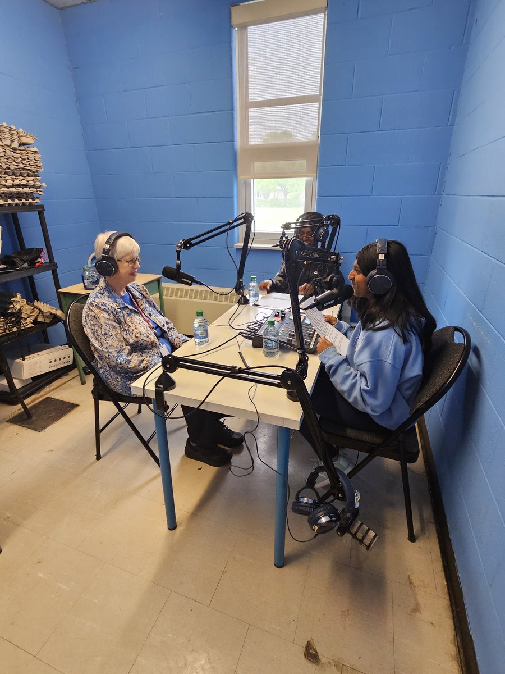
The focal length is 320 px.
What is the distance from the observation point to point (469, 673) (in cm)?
98

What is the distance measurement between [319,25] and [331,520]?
9.88 feet

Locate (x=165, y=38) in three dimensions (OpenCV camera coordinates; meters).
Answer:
(-0.68, -2.33, 2.49)

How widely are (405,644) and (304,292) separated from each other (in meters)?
1.43

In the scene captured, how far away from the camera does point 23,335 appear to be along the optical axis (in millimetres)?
2260

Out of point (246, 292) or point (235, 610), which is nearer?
point (235, 610)

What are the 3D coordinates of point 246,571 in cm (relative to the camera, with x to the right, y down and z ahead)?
(-2, 94, 128)

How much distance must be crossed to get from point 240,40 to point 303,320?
2.27 meters

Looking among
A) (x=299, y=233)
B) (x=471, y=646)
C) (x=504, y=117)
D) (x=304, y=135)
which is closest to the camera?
(x=471, y=646)

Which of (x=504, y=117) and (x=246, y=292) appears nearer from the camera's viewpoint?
(x=504, y=117)

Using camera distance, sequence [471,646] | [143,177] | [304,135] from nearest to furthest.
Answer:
[471,646] < [304,135] < [143,177]

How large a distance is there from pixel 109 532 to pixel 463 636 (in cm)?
140

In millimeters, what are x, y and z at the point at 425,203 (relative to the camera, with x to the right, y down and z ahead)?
(1236, -958, 2281)

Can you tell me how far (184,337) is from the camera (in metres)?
2.08

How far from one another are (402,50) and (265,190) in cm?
125

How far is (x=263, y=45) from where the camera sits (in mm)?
2357

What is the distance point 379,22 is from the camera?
6.68 ft

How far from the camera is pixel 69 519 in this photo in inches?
58.9

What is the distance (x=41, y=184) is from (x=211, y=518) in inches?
99.4

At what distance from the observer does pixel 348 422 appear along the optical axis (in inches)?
52.7

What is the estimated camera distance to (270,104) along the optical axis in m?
2.47

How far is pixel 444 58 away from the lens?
1.99 m

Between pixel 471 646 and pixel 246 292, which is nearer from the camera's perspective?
pixel 471 646
